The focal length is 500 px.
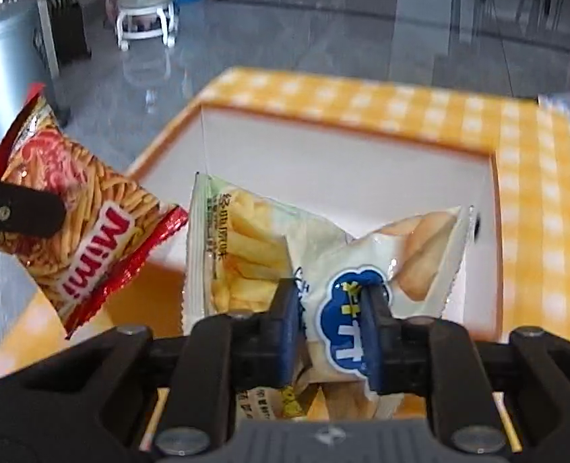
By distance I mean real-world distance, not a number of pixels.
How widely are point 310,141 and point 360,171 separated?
0.06m

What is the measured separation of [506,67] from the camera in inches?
69.69

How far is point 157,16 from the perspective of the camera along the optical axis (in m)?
1.86

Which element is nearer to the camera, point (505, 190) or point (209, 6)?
point (505, 190)

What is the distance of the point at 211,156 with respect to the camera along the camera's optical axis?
0.51 meters

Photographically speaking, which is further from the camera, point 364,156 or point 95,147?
point 95,147

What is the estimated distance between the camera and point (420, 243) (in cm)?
13.8

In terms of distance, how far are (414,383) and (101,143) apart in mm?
1381

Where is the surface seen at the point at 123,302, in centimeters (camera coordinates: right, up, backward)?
(-12.1, -5.4, -36.4)

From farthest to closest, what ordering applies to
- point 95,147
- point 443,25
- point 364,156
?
point 443,25, point 95,147, point 364,156

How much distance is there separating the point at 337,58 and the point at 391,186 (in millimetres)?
1424

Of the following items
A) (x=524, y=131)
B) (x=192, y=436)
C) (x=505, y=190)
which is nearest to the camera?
(x=192, y=436)

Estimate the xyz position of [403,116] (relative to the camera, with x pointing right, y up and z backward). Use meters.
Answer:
(0.162, 0.157, -0.666)

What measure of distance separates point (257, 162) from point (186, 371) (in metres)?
0.43

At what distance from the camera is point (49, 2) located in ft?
5.31

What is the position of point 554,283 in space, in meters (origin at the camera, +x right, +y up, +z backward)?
(0.257, -0.056, -0.438)

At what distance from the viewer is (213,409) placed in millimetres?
68

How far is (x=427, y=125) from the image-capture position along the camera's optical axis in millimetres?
649

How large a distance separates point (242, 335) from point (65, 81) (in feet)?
5.90

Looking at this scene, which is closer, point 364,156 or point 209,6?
point 364,156

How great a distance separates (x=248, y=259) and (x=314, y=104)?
56.6 cm

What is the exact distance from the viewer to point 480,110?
676mm

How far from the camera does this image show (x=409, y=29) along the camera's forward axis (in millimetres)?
2025
